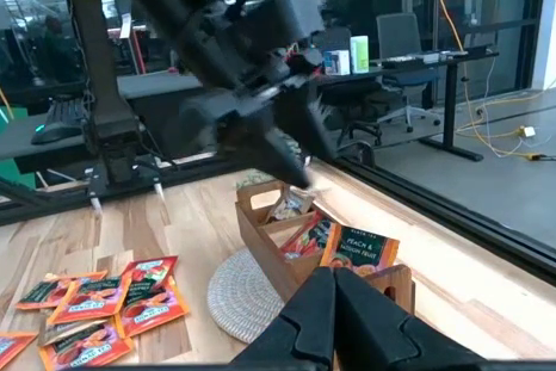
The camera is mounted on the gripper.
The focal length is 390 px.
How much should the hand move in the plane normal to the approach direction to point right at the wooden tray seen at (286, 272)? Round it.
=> It's 1 inch to the left and 4 inches down.
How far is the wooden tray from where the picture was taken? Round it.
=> Around 13 inches.
